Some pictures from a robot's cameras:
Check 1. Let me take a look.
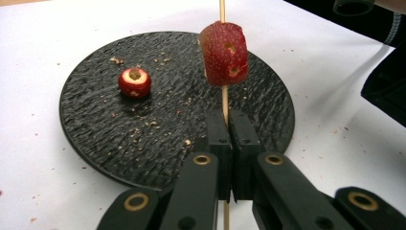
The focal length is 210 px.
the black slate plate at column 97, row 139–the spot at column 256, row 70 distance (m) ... 0.178
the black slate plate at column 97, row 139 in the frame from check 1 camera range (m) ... 0.151
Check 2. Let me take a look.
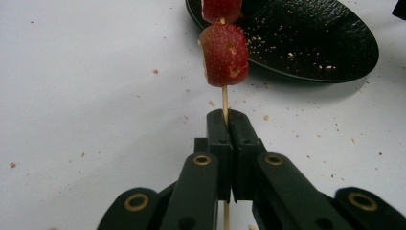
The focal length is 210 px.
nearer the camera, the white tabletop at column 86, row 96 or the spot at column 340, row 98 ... white tabletop at column 86, row 96
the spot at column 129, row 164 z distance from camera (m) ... 0.125
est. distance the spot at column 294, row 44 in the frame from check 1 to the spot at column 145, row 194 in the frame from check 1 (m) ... 0.352
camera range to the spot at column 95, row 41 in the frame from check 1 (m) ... 0.267
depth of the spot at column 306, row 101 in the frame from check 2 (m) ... 0.182
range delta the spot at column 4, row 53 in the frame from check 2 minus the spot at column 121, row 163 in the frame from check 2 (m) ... 0.034
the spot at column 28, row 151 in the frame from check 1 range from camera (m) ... 0.157
